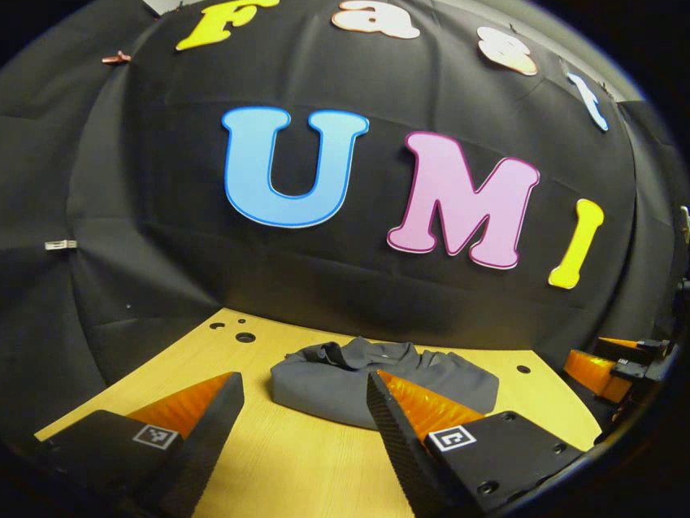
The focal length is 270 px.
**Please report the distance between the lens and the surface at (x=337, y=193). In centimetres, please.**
Approximately 53.9 centimetres.

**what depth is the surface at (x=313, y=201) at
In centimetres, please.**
Approximately 54.7 centimetres.

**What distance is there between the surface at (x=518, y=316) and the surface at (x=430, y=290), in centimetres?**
Approximately 31.3 centimetres.

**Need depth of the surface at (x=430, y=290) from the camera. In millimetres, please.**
Approximately 612 millimetres.

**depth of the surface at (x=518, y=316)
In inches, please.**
Approximately 24.1 inches.

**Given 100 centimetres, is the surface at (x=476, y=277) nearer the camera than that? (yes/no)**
Yes.

